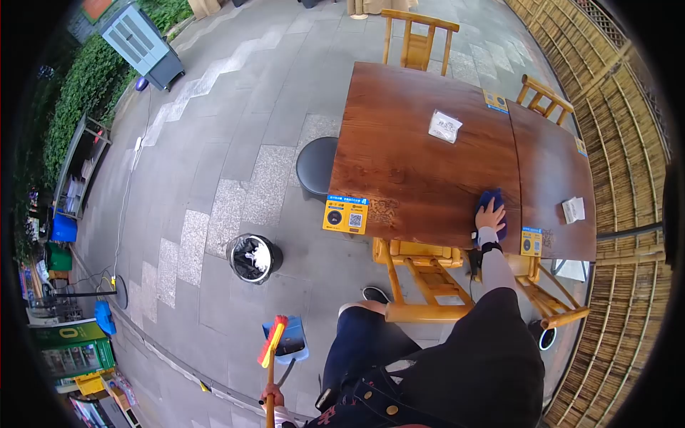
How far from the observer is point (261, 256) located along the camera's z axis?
50.59 inches

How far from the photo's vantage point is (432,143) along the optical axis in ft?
2.20

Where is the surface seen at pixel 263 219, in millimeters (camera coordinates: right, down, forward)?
(-566, 30, 1447)

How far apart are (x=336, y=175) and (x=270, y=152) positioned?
1.05m

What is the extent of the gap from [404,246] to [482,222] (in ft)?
1.71

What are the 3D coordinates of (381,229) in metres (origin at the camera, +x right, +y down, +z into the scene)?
(0.107, 0.045, 0.646)

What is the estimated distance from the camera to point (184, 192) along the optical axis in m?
1.48

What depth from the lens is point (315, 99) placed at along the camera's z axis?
1.59 m

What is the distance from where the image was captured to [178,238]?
145.7 centimetres

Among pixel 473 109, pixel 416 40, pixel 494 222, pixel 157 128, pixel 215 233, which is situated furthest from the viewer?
pixel 157 128

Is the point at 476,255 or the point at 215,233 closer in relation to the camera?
the point at 476,255

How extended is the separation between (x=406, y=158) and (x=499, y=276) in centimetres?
45.9

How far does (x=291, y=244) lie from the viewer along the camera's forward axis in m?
1.40

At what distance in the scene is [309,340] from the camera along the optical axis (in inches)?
51.79

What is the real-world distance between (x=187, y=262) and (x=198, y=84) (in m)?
1.98

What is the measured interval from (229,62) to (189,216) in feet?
5.79

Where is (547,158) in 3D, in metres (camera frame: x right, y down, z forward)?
(1.027, -0.286, 0.733)

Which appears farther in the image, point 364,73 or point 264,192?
point 264,192

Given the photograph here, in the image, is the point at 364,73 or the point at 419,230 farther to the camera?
the point at 364,73

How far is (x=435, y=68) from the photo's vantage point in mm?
1526

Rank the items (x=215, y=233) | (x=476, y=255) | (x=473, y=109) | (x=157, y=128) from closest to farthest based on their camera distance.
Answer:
(x=476, y=255), (x=473, y=109), (x=215, y=233), (x=157, y=128)

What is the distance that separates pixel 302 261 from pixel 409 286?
2.316 ft

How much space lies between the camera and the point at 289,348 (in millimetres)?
1042
